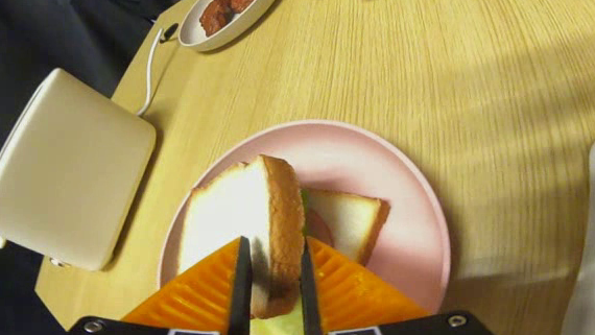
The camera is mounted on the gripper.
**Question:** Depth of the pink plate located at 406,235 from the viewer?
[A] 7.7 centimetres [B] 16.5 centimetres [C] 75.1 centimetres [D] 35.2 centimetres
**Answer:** [B]

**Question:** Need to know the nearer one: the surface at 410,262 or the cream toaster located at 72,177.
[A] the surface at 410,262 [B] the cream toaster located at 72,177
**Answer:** [A]

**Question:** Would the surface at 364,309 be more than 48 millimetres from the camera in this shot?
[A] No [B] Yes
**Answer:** [B]

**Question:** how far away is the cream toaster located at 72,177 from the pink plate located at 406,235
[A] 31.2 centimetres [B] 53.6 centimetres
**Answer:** [A]

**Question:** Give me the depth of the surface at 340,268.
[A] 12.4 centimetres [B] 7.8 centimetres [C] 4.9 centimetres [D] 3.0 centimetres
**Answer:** [A]

